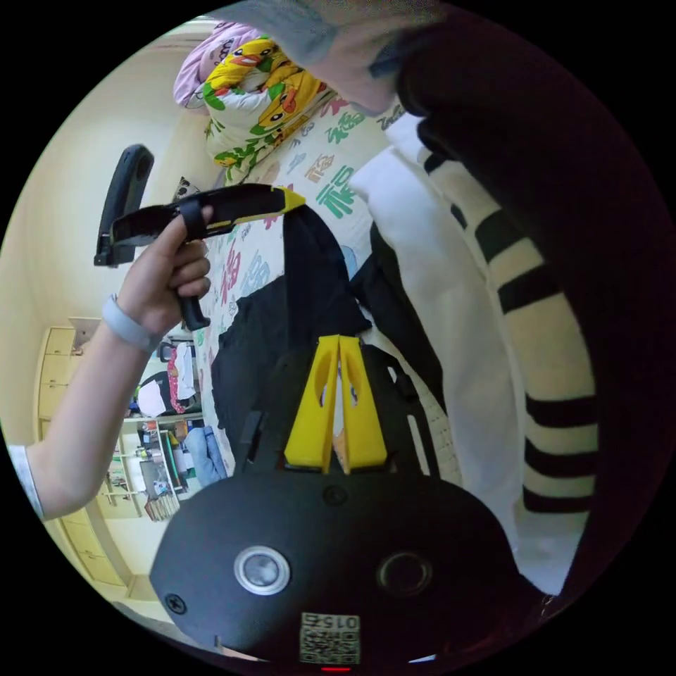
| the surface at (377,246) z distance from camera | 148 mm. |
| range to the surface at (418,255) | 91 mm. |
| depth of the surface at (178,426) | 1633 mm. |
